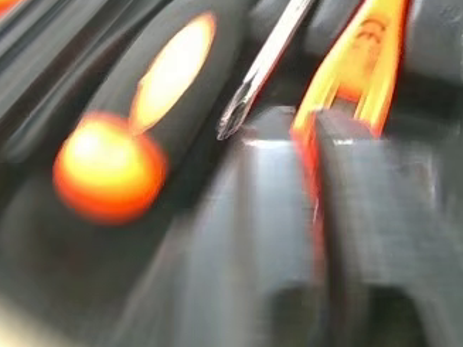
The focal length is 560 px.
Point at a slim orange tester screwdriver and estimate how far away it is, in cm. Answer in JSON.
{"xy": [358, 54], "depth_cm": 13.7}
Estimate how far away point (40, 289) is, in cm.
11.1
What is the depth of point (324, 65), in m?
0.14
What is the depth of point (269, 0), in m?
0.15
